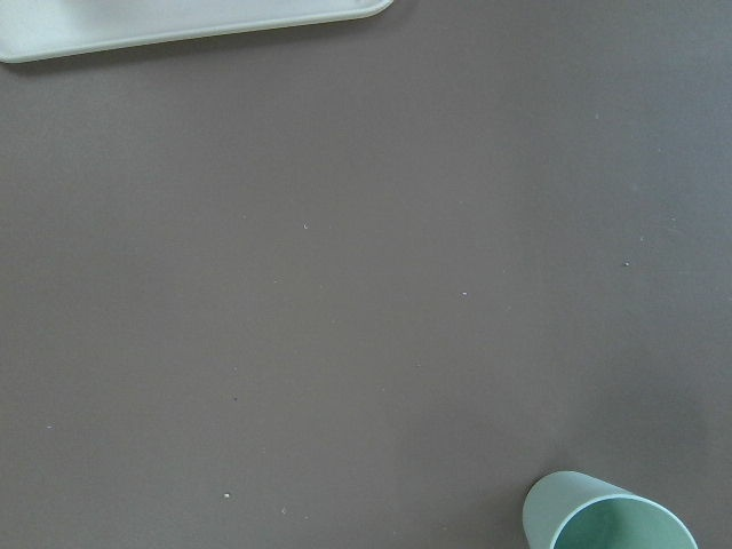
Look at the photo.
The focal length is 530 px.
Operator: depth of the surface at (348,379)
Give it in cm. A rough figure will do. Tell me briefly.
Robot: Close to 35 cm.
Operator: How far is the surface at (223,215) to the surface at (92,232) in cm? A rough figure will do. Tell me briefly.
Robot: Roughly 9 cm in a straight line.
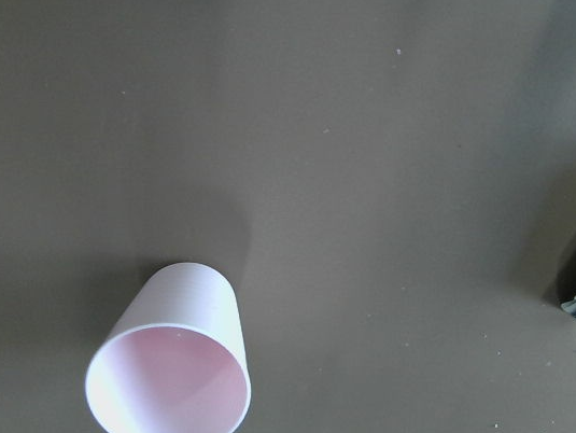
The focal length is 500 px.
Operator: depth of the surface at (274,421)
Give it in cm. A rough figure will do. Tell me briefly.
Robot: Close to 36 cm.
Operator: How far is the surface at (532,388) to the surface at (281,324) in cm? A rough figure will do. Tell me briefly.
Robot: Roughly 19 cm in a straight line.
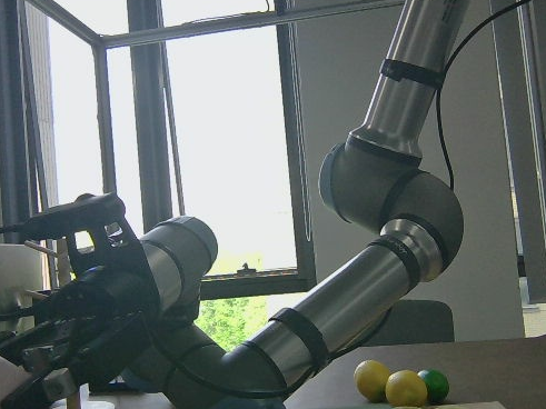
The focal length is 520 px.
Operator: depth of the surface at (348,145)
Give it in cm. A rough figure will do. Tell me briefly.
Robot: Close to 65 cm.
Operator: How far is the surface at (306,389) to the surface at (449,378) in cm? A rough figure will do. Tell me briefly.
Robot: Roughly 28 cm in a straight line.
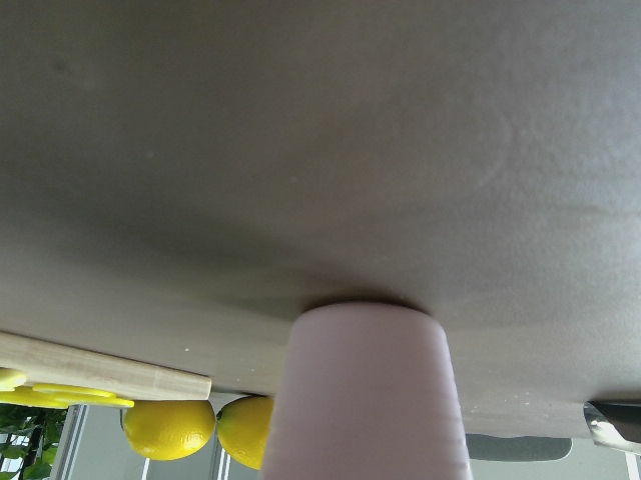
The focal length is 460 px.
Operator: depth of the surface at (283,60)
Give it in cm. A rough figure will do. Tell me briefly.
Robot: Close to 6 cm.
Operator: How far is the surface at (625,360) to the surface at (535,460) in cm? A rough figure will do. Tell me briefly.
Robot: Roughly 119 cm in a straight line.
